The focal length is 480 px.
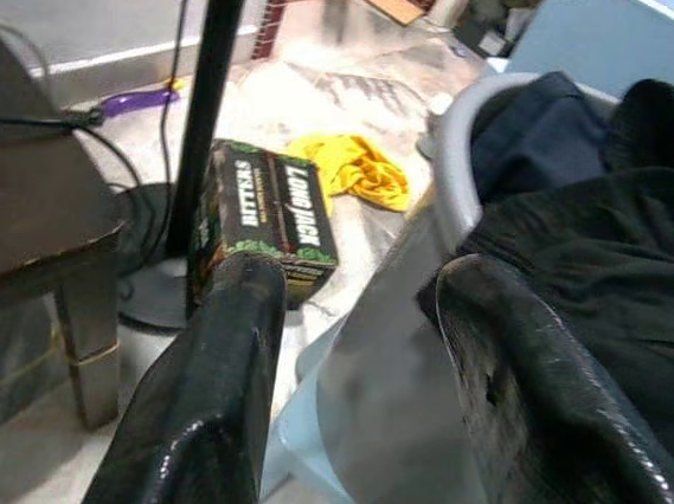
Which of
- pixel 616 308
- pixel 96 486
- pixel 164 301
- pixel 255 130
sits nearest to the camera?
pixel 96 486

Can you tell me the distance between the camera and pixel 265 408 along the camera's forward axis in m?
0.070

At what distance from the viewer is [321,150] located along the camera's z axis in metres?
1.141

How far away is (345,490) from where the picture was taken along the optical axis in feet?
1.478

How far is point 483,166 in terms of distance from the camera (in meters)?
0.322

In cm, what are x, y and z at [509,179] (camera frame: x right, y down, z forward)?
(11.3, -4.7, 31.2)

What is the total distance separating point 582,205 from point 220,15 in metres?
0.443

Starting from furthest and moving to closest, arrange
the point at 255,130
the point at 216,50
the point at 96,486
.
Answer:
the point at 255,130 → the point at 216,50 → the point at 96,486

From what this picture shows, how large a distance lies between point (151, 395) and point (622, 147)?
0.397m

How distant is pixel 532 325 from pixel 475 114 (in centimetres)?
24.1

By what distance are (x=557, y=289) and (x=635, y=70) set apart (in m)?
0.329

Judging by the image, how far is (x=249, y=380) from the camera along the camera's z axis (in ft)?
0.202

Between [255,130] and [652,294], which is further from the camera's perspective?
[255,130]

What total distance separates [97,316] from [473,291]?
1.395 feet

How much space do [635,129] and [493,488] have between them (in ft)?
1.241

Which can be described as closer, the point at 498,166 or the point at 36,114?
the point at 498,166

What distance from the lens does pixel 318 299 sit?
94.0 cm

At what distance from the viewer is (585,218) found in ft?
0.895

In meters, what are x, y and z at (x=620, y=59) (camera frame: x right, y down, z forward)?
(0.246, -0.167, 0.414)

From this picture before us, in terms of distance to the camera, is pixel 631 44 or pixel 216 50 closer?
pixel 631 44

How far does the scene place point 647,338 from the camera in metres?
0.177

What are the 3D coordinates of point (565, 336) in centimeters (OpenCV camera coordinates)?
(3.2, 1.2, 6.7)

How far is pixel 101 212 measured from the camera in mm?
352
